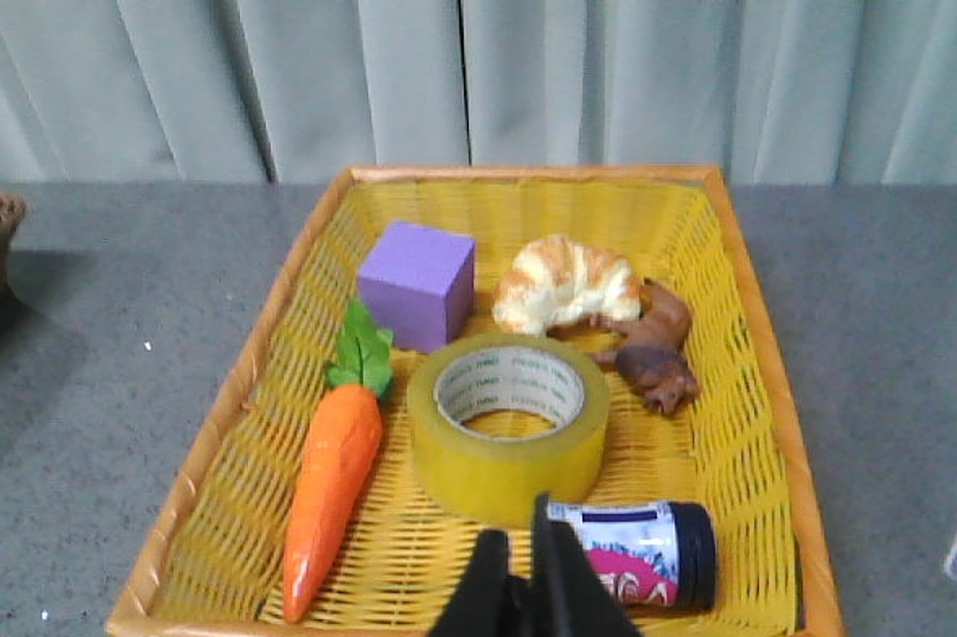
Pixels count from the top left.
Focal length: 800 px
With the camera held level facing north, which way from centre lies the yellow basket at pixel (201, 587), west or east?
west
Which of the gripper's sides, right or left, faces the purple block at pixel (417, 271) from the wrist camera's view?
left
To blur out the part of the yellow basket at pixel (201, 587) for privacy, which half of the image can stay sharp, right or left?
right
